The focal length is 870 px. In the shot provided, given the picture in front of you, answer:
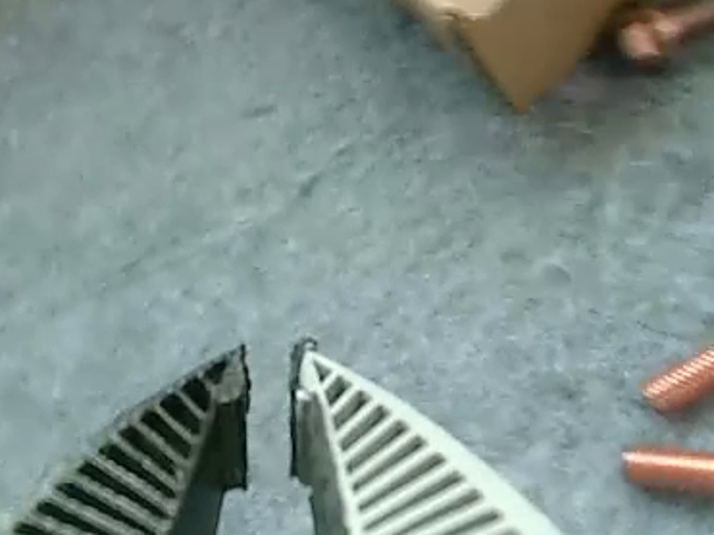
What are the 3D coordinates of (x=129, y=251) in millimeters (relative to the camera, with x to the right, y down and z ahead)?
(-77, -5, 290)

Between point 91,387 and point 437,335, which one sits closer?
point 437,335

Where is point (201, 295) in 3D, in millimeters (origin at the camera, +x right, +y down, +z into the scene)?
(-49, 9, 271)

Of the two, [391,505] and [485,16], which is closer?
[391,505]

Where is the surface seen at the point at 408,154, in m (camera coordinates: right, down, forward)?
(0.015, -0.032, 0.249)

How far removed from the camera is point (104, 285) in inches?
11.45

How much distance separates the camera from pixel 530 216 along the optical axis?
22.7 cm

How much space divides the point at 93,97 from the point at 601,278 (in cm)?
20.0

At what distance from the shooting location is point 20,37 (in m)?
0.350

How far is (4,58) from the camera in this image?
351mm

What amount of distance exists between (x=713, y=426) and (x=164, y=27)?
22.3 centimetres

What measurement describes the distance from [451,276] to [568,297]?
0.031 meters

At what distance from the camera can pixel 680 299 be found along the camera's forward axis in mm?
206

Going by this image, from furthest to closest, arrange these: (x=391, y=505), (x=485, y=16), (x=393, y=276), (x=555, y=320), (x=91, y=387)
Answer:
(x=91, y=387) > (x=393, y=276) > (x=555, y=320) > (x=485, y=16) > (x=391, y=505)

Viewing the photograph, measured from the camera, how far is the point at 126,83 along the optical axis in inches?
12.29

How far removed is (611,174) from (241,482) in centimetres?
13.6

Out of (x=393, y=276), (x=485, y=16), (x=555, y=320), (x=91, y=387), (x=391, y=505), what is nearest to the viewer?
(x=391, y=505)

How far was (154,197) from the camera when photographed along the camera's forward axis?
290mm

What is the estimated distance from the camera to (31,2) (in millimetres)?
353

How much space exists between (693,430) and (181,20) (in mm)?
215

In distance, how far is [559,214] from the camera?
0.734ft

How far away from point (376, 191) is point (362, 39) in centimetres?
5.1

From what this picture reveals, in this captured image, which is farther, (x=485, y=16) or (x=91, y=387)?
(x=91, y=387)
